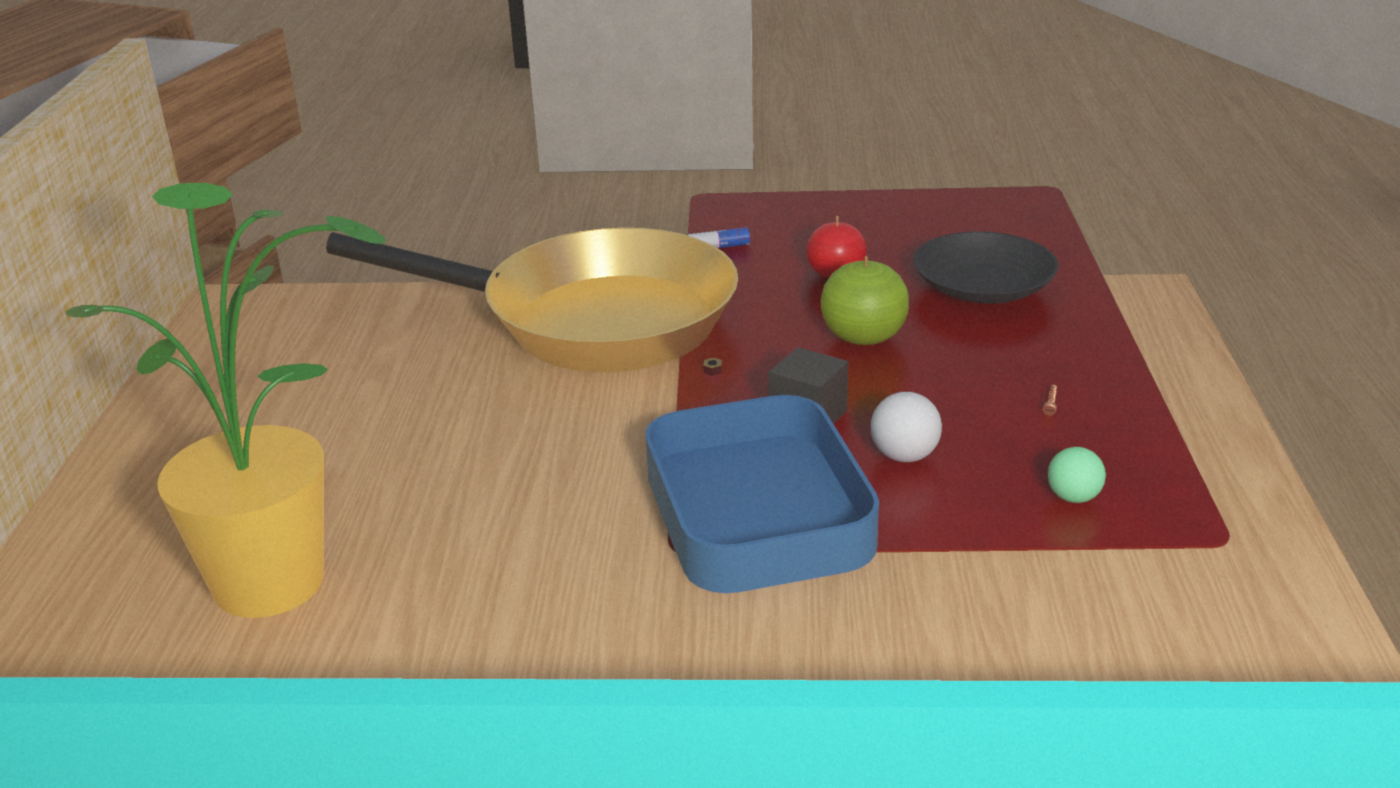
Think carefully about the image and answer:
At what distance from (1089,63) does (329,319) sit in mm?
3077

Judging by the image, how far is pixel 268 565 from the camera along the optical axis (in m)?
0.993

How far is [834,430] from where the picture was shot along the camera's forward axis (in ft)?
3.702

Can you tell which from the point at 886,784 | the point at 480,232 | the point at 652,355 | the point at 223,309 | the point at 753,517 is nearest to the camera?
the point at 886,784

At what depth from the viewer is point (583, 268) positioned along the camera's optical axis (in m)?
1.453

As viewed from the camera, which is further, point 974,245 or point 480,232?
point 480,232

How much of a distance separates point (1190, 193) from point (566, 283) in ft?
7.148

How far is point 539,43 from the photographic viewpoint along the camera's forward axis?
10.708ft

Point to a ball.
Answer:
[906,427]

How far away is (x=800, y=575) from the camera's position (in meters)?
1.031

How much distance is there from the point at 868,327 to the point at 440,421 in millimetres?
389

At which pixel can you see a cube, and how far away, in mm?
(812, 380), 1180 mm

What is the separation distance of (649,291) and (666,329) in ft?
0.270

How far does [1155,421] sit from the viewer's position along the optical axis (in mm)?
1200

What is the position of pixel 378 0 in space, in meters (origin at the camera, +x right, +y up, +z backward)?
(-1.072, 1.312, -4.761)

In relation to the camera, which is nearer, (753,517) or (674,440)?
(753,517)

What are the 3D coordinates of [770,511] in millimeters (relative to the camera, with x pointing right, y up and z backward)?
(54, -91, -1103)

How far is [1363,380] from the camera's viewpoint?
8.202 ft

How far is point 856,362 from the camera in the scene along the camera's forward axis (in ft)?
4.267
